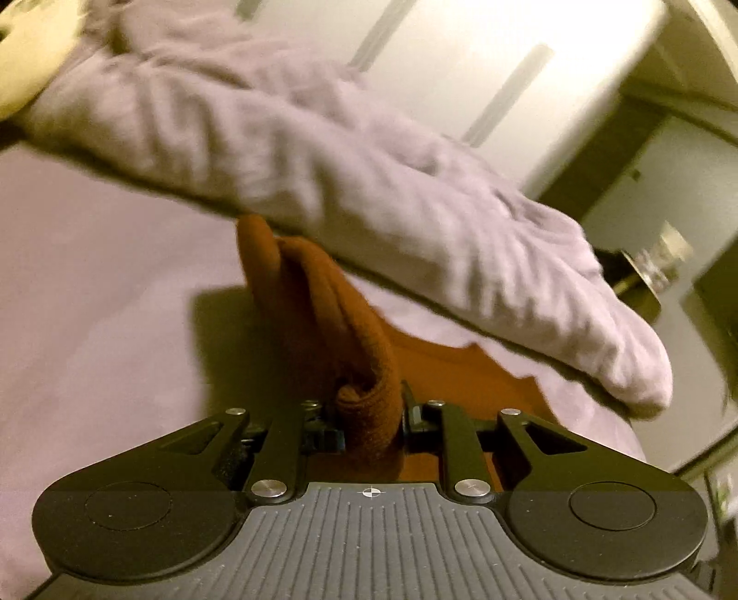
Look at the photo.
Let me know the depth of the point at (579,245). Use centimeters. Round it. Write numbers in words.
Eighty-two centimetres.
How far does the camera sit from the point at (184,456) (centimeters)? Round it. Write numbers in words.
Seven centimetres.
Distance of the point at (390,23) relative to the point at (579,245) (centimeters)? Round it. Write numbers in words.
One hundred sixty-four centimetres.
